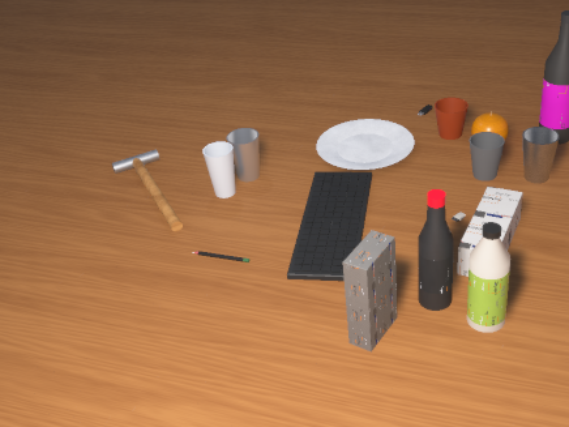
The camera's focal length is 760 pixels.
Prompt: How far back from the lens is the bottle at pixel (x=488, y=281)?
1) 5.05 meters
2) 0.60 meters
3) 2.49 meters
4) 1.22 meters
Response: 4

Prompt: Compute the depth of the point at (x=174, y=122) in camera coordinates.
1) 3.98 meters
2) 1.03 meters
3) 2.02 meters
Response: 3

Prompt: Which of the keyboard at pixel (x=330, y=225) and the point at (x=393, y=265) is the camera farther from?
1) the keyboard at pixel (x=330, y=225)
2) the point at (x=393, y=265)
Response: 1

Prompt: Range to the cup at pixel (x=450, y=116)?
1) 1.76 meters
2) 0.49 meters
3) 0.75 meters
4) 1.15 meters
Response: 1

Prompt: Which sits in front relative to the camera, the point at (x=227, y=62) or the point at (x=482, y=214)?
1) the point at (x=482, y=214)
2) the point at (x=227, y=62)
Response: 1

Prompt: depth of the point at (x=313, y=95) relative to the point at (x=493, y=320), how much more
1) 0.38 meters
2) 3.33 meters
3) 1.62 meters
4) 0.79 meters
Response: 4

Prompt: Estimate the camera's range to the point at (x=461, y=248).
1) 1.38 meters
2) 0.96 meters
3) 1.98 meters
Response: 1

